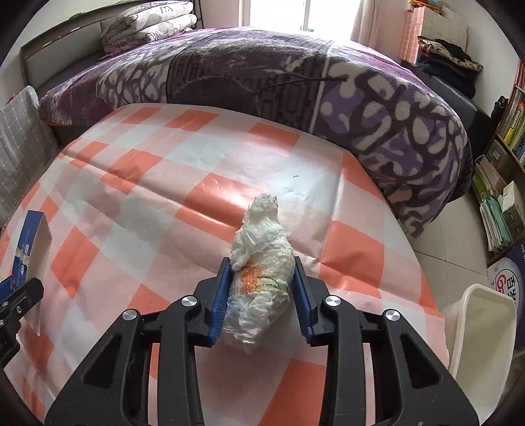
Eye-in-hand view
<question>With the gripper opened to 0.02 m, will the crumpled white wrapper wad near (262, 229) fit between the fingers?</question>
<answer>no</answer>
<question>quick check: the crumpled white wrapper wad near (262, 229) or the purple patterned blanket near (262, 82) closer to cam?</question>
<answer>the crumpled white wrapper wad</answer>
